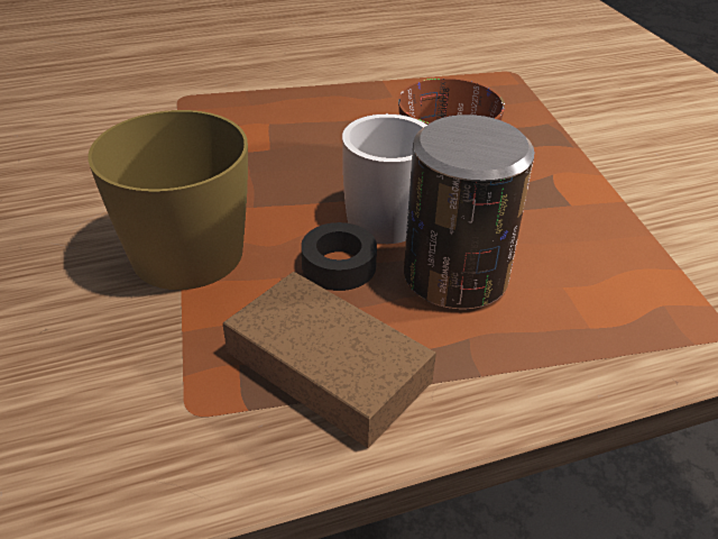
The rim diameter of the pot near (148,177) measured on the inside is 0.097 m.
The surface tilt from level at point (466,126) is 0 deg.
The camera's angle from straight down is 50 deg.
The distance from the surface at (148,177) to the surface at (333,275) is 0.157 m.
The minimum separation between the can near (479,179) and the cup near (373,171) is 0.012 m.
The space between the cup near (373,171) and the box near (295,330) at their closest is 0.080 m.
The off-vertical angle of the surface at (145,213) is 6 deg.
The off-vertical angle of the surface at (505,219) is 0 deg.
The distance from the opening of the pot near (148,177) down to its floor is 0.083 m.
